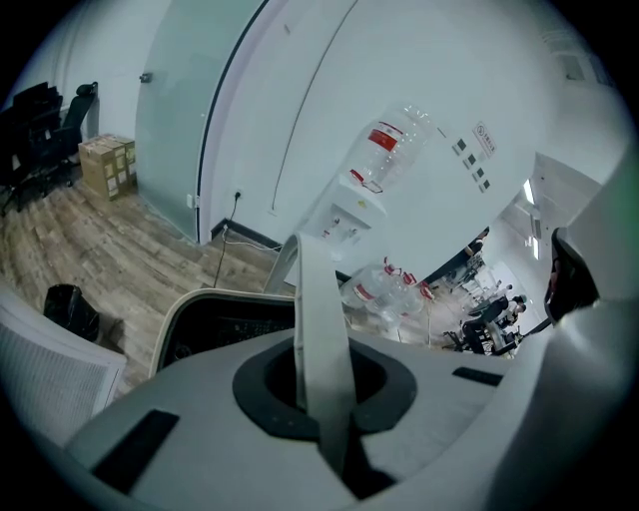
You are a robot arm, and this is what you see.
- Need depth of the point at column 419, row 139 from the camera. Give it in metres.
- 0.488 metres, roughly.
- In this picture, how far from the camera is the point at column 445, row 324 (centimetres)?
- Roughly 216.7 centimetres from the viewpoint.
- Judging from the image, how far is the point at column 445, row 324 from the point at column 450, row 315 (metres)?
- My estimate is 0.596 metres.
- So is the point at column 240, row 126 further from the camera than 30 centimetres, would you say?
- Yes.
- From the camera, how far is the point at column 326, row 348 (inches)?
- The depth is 3.0 inches.
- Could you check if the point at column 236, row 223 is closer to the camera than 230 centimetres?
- Yes.
